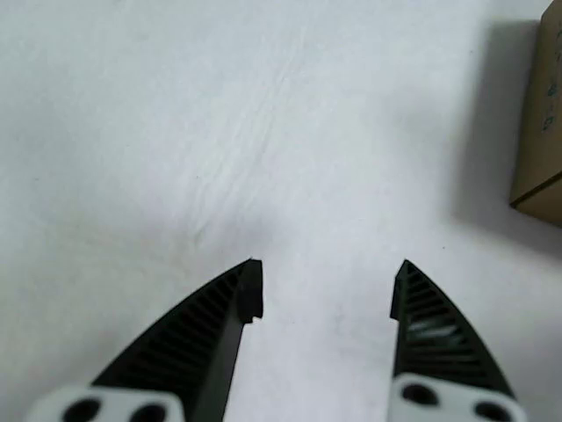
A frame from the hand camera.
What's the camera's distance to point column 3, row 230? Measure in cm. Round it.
Roughly 17 cm.
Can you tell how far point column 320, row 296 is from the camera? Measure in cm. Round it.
I'd estimate 18 cm.
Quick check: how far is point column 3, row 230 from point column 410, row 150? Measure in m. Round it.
Roughly 0.20 m.
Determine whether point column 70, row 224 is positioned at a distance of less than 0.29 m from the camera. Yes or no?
Yes.
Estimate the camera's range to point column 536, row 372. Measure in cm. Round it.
Looks like 18 cm.
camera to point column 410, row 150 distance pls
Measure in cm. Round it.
It's 21 cm away.
